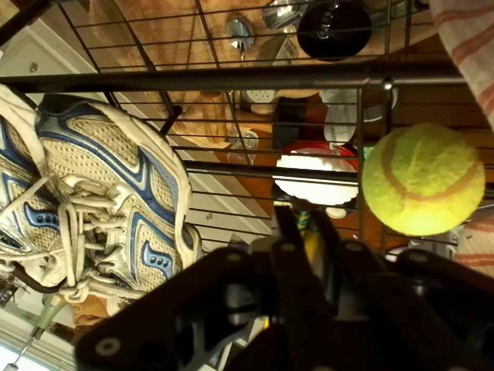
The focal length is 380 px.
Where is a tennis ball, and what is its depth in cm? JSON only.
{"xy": [422, 181], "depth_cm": 19.5}
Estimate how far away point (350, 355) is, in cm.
7.5
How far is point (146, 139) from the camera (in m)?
0.28
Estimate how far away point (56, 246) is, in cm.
38.6
